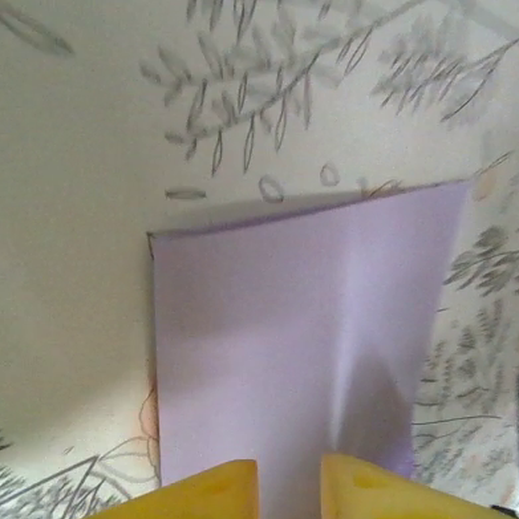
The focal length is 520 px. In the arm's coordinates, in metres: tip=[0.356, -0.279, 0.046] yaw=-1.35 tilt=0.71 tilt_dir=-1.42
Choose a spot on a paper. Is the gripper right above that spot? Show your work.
Paper: at (295, 319)
Spot straight below the gripper: (202, 402)
Error right in the image ≈ 0.027 m
Error up in the image ≈ 0.010 m
Image right, in the arm's axes = (cos(yaw), sin(yaw)) = (cos(-1.35), sin(-1.35)) = (0.219, -0.976)
Image up, in the arm's axes = (-sin(yaw), cos(yaw)) = (0.976, 0.219)
Move = error right × image right + error up × image up = 0.027 × (0.219, -0.976) + 0.010 × (0.976, 0.219) = (0.016, -0.024) m
Goal = tip + move = (0.356, -0.279) + (0.016, -0.024) = (0.372, -0.303) m
Distance to move = √(0.016² + (-0.024)²) = 0.029 m
Lined up (within 0.02 m)? 0.029 ≥ 0.02, so no
